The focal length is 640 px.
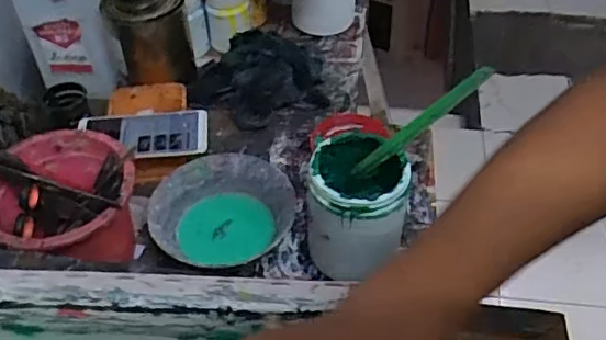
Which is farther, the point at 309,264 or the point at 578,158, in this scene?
the point at 309,264

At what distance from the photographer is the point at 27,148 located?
667 mm

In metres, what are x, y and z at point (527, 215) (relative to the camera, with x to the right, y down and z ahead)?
(0.125, 0.025, 0.353)

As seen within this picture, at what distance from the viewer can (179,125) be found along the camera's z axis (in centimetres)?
77.8

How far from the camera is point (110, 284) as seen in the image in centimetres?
44.6

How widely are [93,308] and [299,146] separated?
1.450 feet

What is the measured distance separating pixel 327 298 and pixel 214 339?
8.9 cm

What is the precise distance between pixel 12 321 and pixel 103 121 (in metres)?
0.37

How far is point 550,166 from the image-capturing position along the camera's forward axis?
0.35 meters

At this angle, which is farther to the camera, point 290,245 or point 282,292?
point 290,245

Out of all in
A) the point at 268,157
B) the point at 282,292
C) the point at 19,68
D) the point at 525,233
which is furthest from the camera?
the point at 19,68

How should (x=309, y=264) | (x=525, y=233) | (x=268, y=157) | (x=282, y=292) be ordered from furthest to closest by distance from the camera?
(x=268, y=157), (x=309, y=264), (x=282, y=292), (x=525, y=233)

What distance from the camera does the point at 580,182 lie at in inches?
14.15

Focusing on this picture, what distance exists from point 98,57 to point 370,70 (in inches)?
22.88

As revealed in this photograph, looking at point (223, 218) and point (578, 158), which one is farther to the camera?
point (223, 218)

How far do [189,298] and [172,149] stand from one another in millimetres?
354

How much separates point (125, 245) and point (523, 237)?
465 mm

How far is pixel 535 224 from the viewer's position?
356mm

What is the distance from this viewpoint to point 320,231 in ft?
2.14

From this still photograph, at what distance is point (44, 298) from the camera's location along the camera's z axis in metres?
0.44

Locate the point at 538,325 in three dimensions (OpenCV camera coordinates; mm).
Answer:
(184, 122, 499)

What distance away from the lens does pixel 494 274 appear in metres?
0.35

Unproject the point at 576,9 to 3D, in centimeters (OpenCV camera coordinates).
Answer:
(104.3, -61.2, 242.6)
